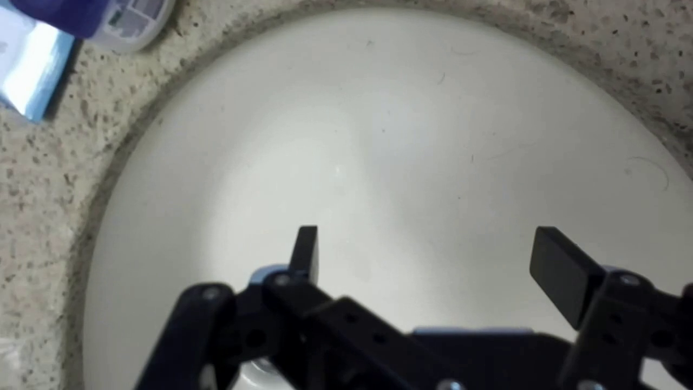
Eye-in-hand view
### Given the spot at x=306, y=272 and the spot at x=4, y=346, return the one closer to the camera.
spot at x=306, y=272

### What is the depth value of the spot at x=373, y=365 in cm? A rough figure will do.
8

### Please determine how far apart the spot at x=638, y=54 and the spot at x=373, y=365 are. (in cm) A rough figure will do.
17

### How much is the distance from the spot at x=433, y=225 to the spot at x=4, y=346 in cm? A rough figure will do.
27

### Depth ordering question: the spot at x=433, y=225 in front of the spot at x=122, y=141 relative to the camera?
No

